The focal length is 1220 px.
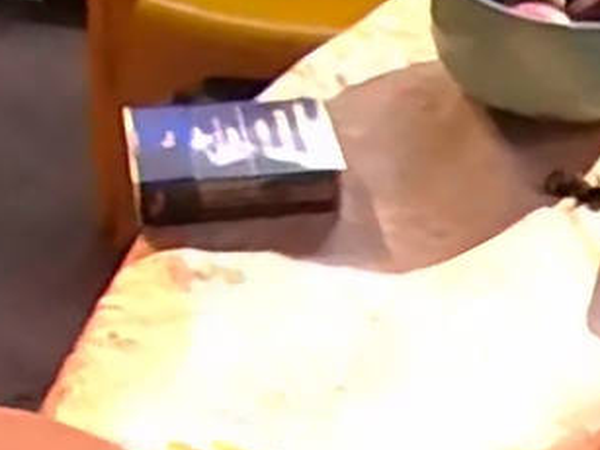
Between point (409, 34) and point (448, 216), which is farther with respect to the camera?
point (409, 34)

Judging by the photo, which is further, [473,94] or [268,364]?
[473,94]

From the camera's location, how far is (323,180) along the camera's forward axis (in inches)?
20.36

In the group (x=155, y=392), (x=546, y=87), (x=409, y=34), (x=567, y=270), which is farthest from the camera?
(x=409, y=34)

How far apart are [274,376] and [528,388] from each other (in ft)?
0.311

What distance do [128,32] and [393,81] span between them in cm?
106.6

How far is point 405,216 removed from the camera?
525 millimetres

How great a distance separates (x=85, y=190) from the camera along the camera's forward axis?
72.59 inches

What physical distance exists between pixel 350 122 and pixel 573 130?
0.104 m

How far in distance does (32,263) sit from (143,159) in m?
1.050

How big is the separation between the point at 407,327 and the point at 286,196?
0.082m

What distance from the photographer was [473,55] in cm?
57.3

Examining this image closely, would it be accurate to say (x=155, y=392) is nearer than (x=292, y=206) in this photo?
Yes

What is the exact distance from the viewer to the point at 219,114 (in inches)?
21.41

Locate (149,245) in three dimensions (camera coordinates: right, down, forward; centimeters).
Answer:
(-6.2, 0.8, 50.4)

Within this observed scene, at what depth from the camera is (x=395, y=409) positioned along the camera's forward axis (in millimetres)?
444

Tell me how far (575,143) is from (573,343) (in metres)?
0.126

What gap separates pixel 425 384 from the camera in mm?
454

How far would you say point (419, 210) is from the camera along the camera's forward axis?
0.527m

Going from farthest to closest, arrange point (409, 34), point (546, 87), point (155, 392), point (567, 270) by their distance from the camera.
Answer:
point (409, 34), point (546, 87), point (567, 270), point (155, 392)

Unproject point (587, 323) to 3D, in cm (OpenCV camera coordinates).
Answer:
(11.4, 3.9, 47.8)

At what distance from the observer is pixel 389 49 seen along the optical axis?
2.087 ft

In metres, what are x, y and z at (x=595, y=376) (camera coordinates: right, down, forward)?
(0.112, 0.058, 0.458)
